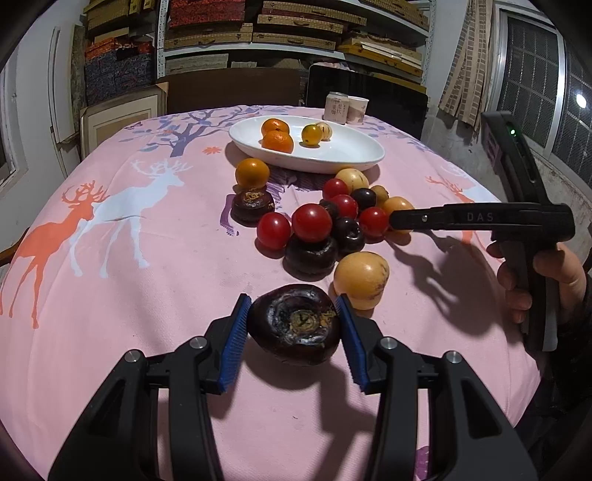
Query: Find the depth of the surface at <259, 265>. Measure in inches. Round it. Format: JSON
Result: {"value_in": 7}
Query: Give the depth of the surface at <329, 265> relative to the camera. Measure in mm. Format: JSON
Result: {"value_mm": 171}
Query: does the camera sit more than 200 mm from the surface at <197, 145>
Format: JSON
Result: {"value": true}
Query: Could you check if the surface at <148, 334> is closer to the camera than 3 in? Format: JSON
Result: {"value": false}
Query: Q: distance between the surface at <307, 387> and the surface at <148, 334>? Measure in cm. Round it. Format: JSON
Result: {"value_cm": 10}
